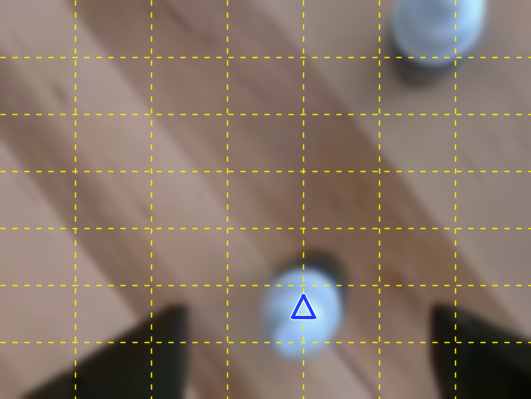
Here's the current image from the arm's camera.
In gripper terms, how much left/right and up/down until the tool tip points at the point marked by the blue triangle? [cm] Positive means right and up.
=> [-0.3, 0.4]
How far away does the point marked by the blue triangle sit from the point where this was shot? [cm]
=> 10.8
